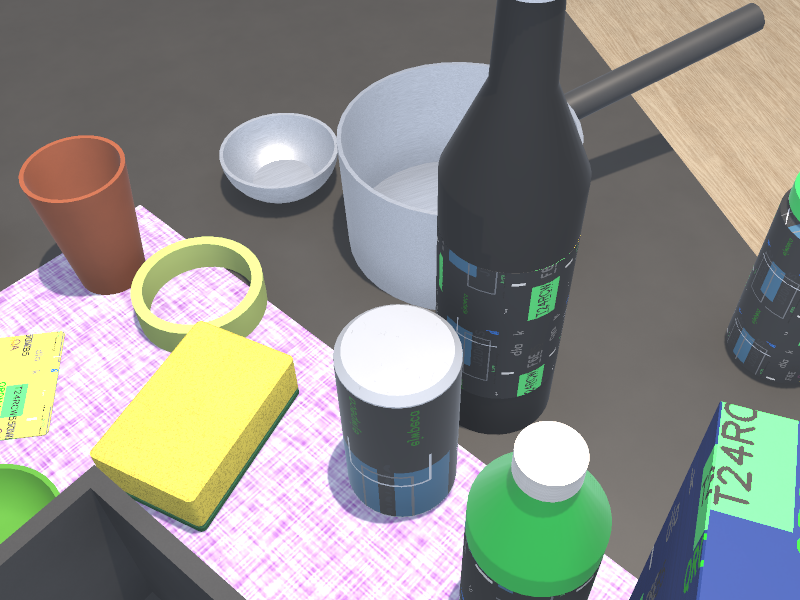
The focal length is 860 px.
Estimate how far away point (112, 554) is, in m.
0.425
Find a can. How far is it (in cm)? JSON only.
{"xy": [399, 407], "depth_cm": 41.3}
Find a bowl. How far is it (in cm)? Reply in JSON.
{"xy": [279, 156], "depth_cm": 71.8}
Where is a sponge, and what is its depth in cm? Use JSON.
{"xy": [198, 424], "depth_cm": 50.3}
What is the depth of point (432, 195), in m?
0.684
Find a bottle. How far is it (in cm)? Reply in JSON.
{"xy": [535, 521], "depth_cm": 35.0}
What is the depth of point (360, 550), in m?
0.490
